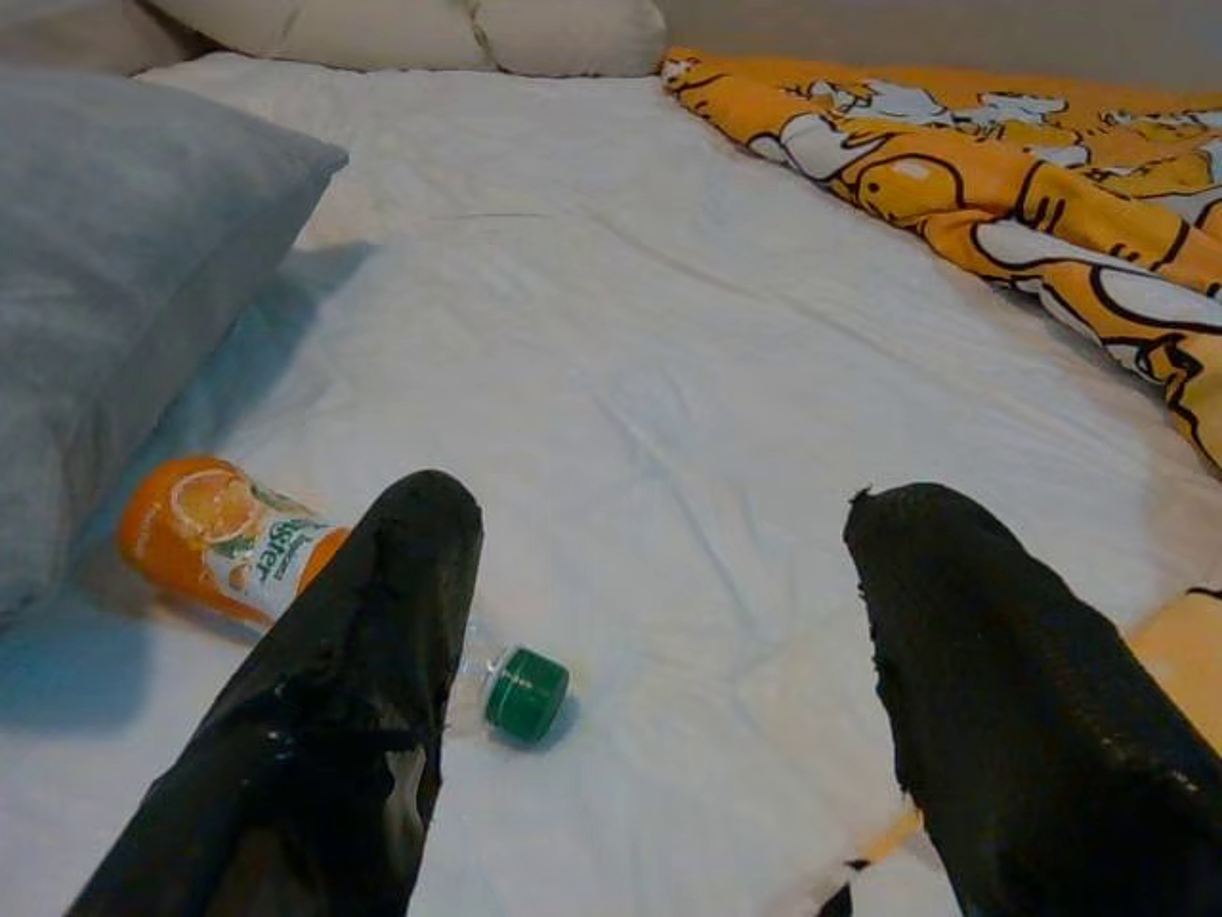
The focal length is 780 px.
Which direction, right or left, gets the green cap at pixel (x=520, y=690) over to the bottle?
Left.
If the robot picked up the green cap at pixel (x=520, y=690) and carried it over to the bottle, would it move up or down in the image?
Up.
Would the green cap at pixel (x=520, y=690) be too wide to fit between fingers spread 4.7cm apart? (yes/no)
No.
